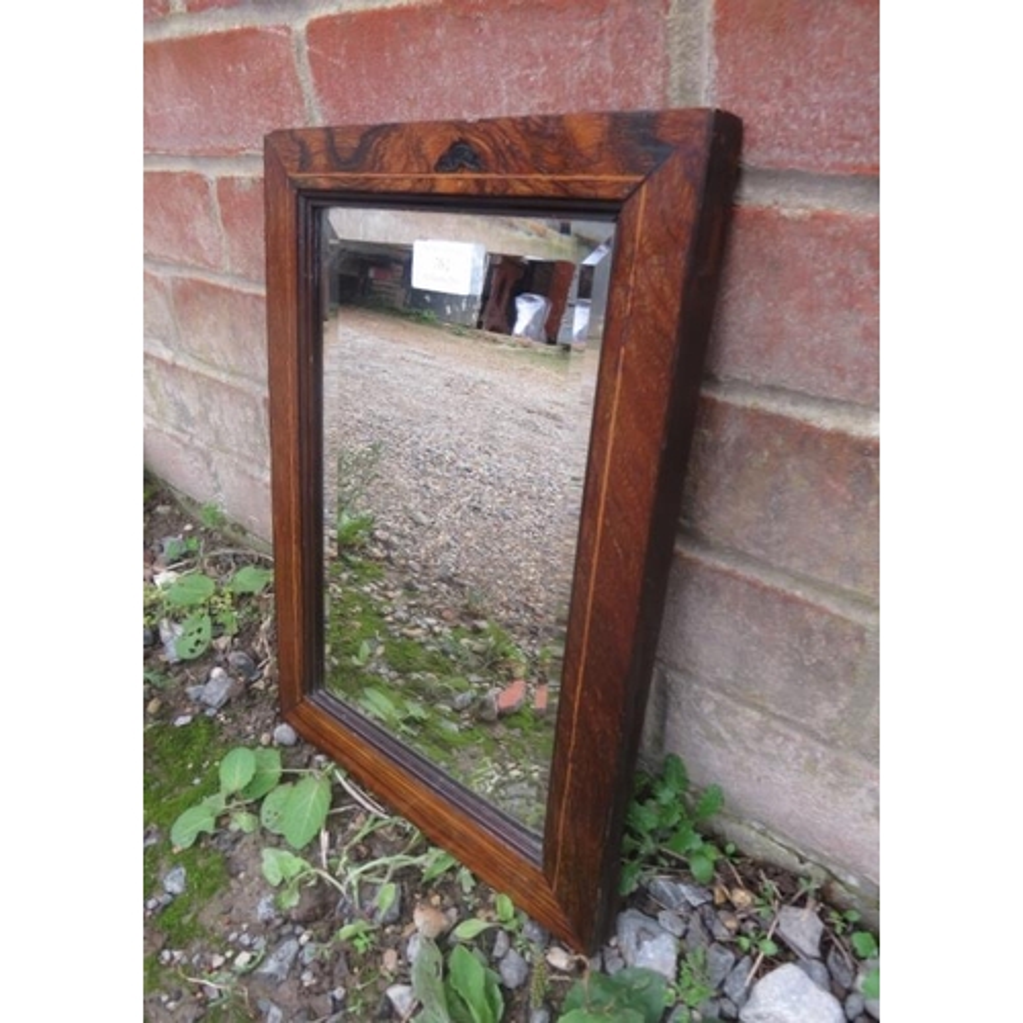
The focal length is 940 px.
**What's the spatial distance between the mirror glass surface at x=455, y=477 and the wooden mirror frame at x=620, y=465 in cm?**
12.0 cm

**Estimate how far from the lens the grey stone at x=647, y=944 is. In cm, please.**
44.8 cm

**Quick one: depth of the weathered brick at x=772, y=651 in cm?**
43.7 cm

